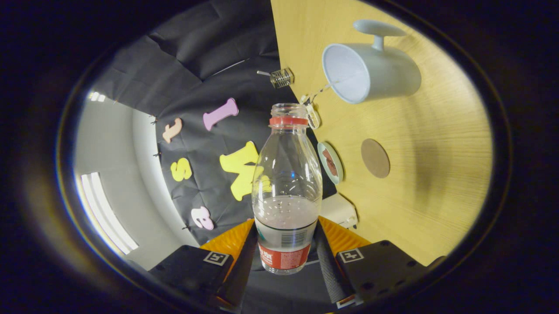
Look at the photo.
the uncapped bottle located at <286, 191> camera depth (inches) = 3.9
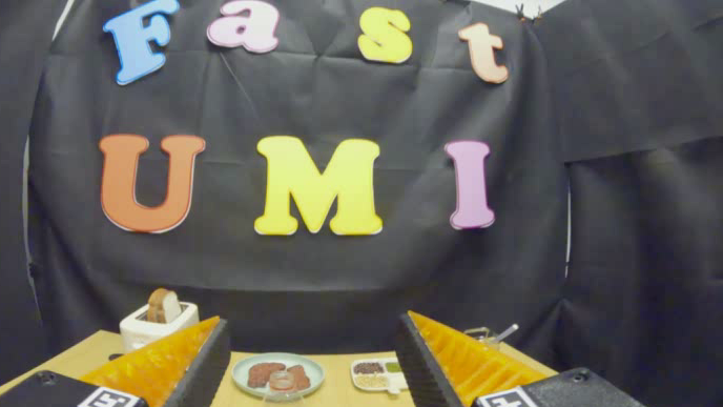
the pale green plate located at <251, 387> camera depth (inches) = 22.2
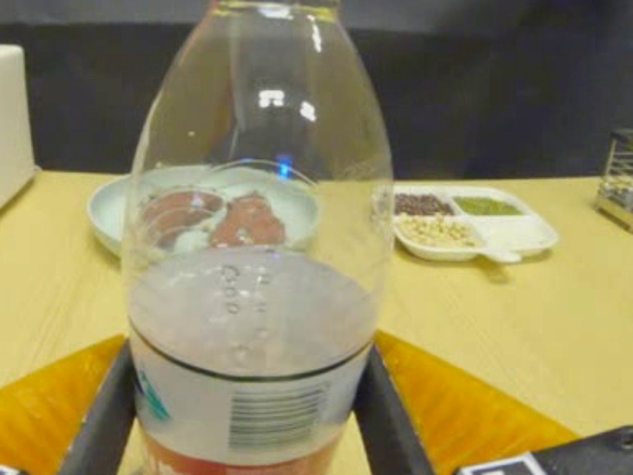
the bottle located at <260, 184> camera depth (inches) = 4.0
